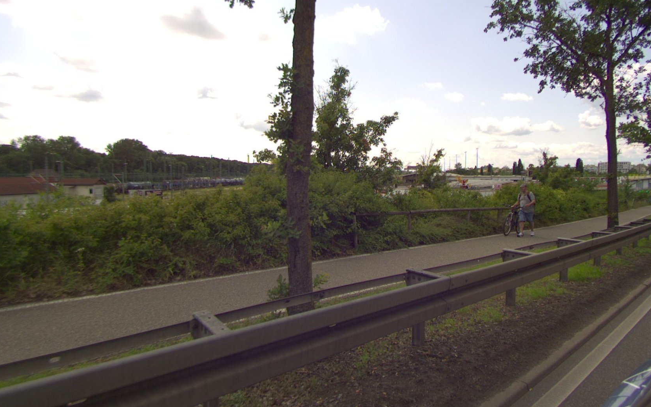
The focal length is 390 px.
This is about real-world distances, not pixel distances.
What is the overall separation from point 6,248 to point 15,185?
94.7 meters

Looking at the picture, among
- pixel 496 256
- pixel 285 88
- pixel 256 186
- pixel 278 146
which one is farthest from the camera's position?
pixel 278 146

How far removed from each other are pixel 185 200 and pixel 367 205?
12.6 ft

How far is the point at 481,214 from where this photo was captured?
12719 mm

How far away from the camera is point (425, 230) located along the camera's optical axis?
10.1 meters

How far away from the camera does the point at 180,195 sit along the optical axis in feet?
24.5

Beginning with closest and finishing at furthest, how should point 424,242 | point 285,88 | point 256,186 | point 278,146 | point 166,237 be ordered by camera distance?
1. point 285,88
2. point 166,237
3. point 256,186
4. point 424,242
5. point 278,146

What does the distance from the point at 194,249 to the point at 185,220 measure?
48 centimetres

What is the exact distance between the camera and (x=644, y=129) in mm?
19881

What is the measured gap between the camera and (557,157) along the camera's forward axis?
91.9ft

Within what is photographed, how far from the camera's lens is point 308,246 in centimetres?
747

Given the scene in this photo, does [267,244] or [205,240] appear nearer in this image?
[205,240]

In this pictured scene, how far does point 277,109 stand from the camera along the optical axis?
11.3 ft

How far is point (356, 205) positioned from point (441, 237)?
3.02 metres

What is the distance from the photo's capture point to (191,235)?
620 centimetres

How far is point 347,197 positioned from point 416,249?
210 cm

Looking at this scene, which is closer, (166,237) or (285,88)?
(285,88)

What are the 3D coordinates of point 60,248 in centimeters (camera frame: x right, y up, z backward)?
(-342, -56, -503)

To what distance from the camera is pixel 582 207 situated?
19935mm

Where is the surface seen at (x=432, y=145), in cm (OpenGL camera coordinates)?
(617, 324, -2244)

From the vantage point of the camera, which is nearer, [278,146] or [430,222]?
[430,222]

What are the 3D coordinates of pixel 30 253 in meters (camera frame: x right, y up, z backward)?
(-3.71, -0.60, -4.89)

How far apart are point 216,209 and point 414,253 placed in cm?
432
